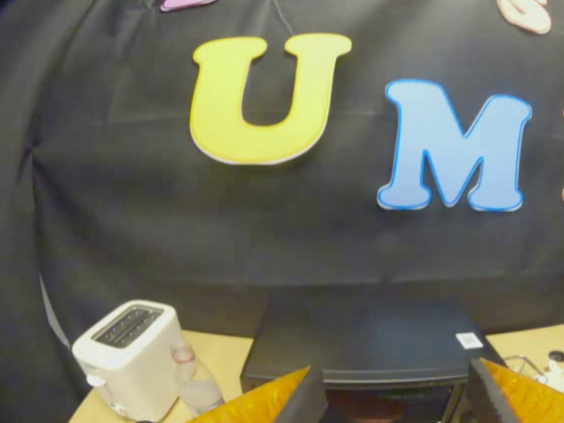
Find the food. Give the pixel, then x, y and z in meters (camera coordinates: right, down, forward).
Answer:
(375, 407), at (0.110, 0.322, 0.365)

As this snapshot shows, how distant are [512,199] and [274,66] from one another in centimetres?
63.9

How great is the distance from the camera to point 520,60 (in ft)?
1.720

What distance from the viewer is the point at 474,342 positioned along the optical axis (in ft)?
1.162

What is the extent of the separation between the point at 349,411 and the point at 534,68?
3.007ft

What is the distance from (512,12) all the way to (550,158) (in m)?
0.469

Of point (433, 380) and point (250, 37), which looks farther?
point (250, 37)

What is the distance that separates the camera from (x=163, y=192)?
67.9cm

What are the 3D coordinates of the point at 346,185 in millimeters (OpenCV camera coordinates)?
(129, -60, 631)

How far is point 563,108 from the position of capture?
1.712 feet

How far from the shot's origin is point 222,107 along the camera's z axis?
641 mm

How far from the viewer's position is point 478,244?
0.607 metres

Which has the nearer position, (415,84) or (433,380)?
(433,380)

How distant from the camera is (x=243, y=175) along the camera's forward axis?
0.653 metres

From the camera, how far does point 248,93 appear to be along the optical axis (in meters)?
0.641

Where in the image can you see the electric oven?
(367, 359)

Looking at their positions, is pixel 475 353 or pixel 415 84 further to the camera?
pixel 415 84

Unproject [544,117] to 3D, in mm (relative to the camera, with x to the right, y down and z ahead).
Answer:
(599, -276, 537)

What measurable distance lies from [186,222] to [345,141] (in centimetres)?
38.8
